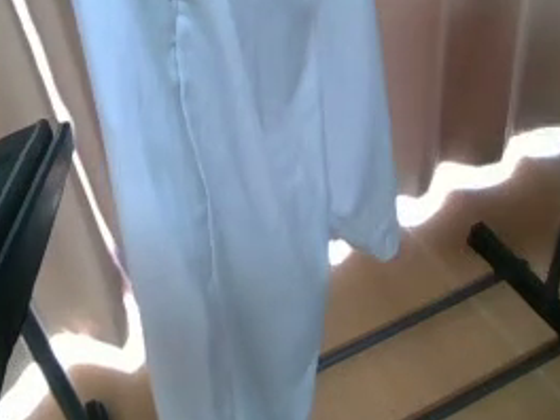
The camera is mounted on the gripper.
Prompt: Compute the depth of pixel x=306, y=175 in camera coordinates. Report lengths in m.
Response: 0.643

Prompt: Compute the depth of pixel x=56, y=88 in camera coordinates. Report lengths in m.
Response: 0.820

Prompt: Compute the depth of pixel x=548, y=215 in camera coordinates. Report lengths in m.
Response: 1.301

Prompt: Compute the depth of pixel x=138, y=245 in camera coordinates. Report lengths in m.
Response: 0.429

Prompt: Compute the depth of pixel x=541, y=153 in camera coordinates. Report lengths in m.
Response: 1.385

